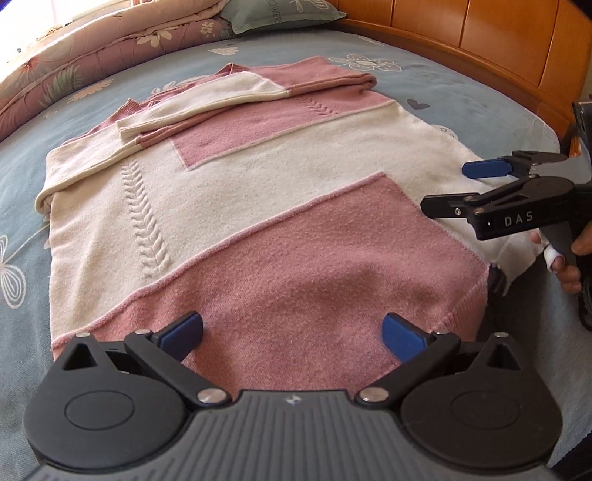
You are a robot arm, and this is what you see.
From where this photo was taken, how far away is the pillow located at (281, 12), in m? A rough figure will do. Approximately 0.66 meters.
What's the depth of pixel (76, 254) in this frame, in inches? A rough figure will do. I'd estimate 7 inches.
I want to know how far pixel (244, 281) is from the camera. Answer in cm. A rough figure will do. The depth is 16 centimeters.
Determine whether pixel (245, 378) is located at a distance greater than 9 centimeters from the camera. Yes.
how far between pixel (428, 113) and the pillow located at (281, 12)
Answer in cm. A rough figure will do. My estimate is 72 centimeters.
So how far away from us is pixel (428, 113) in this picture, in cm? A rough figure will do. The camera is 33 centimeters from pixel (428, 113).
